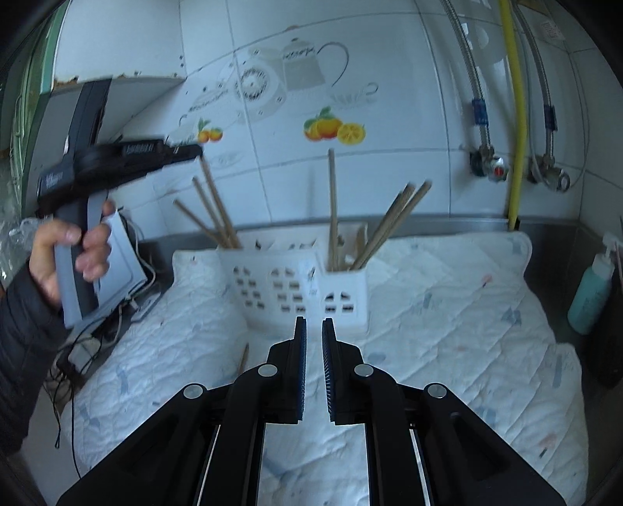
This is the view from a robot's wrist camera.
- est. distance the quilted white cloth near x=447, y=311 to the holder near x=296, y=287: 22.9 centimetres.
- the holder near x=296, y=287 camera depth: 29.3 centimetres.
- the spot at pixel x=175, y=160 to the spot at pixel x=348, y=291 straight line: 24.7 centimetres.
